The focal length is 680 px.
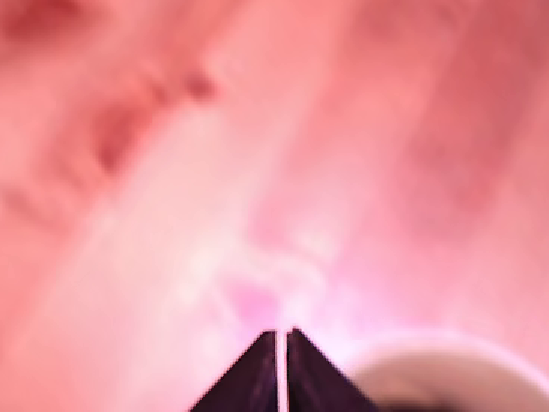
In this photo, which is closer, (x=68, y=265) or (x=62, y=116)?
(x=68, y=265)

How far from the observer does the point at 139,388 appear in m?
0.246

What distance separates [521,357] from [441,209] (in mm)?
64

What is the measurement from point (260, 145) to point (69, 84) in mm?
89

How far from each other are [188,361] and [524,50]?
207mm

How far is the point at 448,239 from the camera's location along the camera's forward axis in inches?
10.95

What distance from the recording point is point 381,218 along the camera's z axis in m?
0.280

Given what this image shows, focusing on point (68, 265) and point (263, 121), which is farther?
point (263, 121)

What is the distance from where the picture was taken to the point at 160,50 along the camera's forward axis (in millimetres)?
308

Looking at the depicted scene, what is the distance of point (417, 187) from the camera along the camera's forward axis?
28.7 centimetres

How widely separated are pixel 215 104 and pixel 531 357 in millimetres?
162

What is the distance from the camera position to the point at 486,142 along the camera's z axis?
29.9 cm

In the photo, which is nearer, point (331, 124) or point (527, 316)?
point (527, 316)

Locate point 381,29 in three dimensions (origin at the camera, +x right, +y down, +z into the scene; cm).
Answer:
(5.0, -8.3, 32.1)

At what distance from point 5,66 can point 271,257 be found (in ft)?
0.483

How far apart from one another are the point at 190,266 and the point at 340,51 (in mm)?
124

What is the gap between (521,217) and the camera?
0.933 feet

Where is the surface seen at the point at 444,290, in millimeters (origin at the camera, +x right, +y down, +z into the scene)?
(66, 33, 269)

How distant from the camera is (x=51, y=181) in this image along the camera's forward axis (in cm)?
27.8

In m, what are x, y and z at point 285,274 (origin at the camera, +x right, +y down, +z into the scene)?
(0.004, 0.027, 0.267)

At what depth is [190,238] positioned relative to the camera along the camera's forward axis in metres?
0.271
